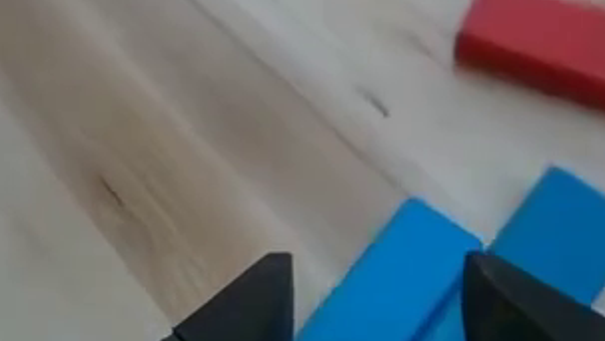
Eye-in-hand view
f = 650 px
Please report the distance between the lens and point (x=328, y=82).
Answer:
That's 22.0 centimetres.
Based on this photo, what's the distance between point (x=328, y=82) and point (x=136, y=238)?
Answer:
Straight line: 8.1 centimetres.
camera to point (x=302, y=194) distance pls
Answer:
About 20.2 centimetres from the camera.
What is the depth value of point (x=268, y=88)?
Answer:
Estimated at 22.2 centimetres.
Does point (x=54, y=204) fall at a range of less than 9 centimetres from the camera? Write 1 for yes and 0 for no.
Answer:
0
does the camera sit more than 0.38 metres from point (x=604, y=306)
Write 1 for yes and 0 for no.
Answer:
0
